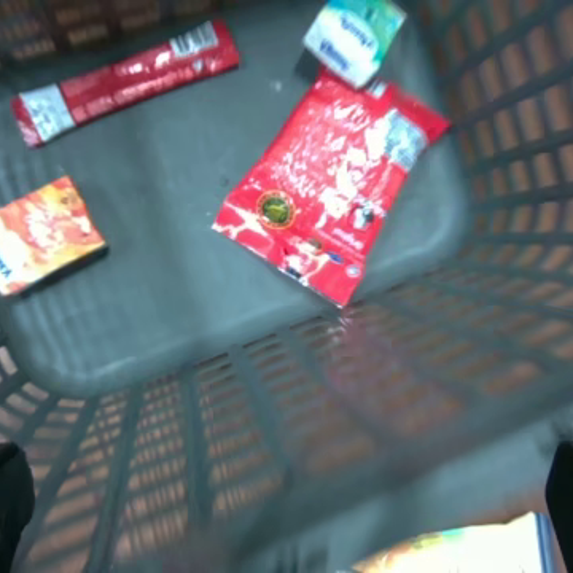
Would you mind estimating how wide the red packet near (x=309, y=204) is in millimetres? about 96 millimetres
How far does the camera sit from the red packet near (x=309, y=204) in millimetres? about 369 millimetres
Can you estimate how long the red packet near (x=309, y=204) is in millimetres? about 155 millimetres
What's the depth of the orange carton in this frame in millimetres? about 331 millimetres
